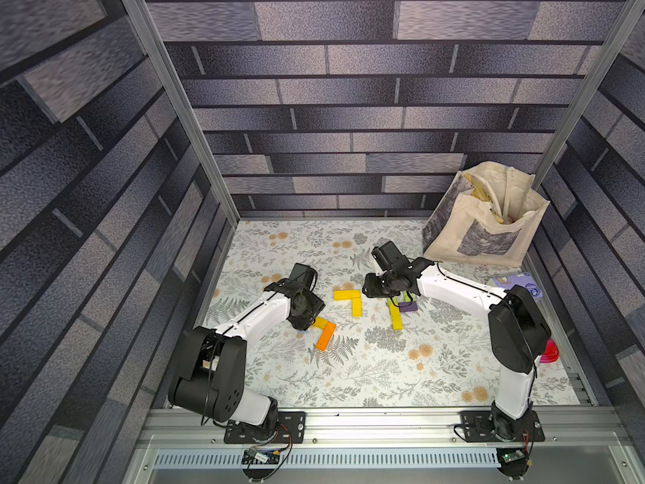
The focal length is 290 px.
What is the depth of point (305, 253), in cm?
112.6
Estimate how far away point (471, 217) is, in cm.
92.7
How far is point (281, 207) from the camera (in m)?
1.230
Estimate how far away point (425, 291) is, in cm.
64.2
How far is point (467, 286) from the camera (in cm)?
57.0
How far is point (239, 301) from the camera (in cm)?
99.3
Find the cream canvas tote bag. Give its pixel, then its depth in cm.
(489, 213), 87.4 cm
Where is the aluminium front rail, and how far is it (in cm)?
(416, 428), 76.9 cm
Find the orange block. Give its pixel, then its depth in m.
(325, 338), 0.908 m
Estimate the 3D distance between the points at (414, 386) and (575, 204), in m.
0.749
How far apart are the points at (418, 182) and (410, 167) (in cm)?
7.6
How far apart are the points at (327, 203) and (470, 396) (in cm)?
84.7
